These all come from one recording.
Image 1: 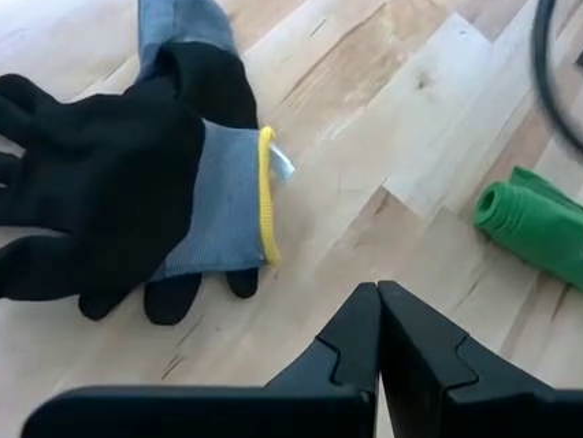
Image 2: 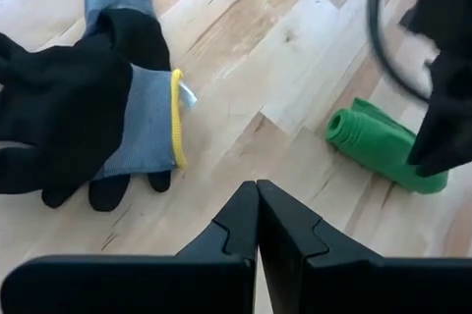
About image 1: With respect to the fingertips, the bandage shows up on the right side of the frame.
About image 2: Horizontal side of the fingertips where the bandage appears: right
